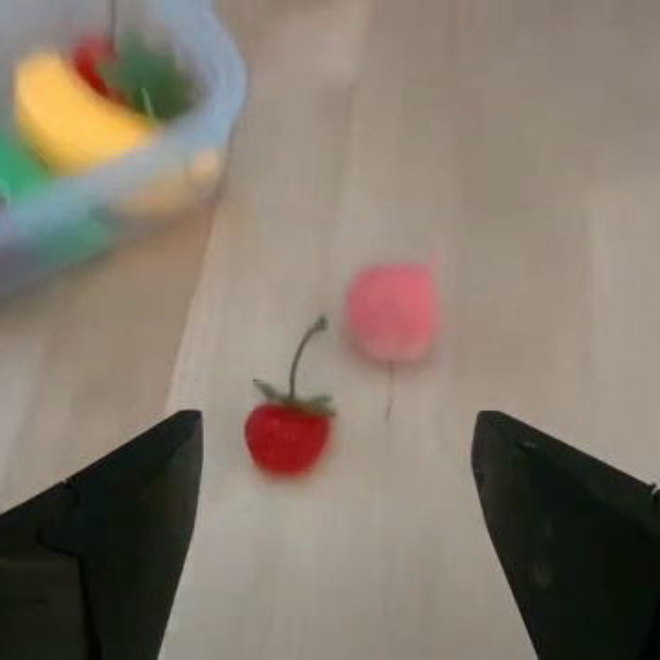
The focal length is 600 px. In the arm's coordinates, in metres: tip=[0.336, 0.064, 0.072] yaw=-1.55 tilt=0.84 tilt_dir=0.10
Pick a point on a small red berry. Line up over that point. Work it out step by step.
Small red berry: pixel (290, 435)
Going straight down, the gripper lands at: (345, 521)
Error right in the image ~ -0.016 m
Error up in the image ~ 0.022 m
Image right, in the arm's axes = (cos(yaw), sin(yaw)) = (cos(-1.55), sin(-1.55)) = (0.021, -1.000)
Image up, in the arm's axes = (-sin(yaw), cos(yaw)) = (1.000, 0.021)
Move = error right * image right + error up * image up = -0.016 * (0.021, -1.000) + 0.022 * (1.000, 0.021) = (0.022, 0.016) m
Goal = tip + move = (0.336, 0.064) + (0.022, 0.016) = (0.358, 0.080) m
Length of the move = sqrt(0.022**2 + 0.016**2) = 0.027 m
Lined up before the move (within 0.02 m)? 0.027 >= 0.02, so no
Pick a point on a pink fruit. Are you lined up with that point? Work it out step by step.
Pink fruit: pixel (393, 314)
Going straight down, the gripper lands at: (345, 521)
Error right in the image ~ 0.017 m
Error up in the image ~ 0.059 m
Image right, in the arm's axes = (cos(yaw), sin(yaw)) = (cos(-1.55), sin(-1.55)) = (0.021, -1.000)
Image up, in the arm's axes = (-sin(yaw), cos(yaw)) = (1.000, 0.021)
Move = error right * image right + error up * image up = 0.017 * (0.021, -1.000) + 0.059 * (1.000, 0.021) = (0.059, -0.016) m
Goal = tip + move = (0.336, 0.064) + (0.059, -0.016) = (0.395, 0.048) m
Length of the move = sqrt(0.059**2 + (-0.016)**2) = 0.061 m
Lined up (within 0.02 m)? 0.061 >= 0.02, so no
